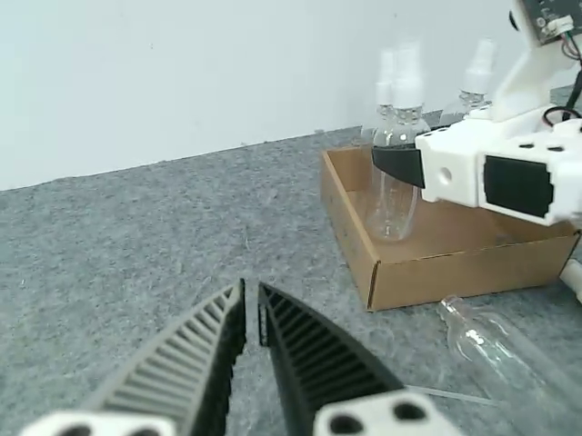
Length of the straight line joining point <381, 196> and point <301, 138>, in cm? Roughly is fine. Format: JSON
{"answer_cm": 21}

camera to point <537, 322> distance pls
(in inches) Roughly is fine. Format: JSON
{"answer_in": 12}

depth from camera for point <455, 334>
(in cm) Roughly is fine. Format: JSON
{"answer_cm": 29}

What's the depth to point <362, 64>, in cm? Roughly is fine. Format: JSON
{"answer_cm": 50}

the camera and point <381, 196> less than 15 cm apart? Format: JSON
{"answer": false}

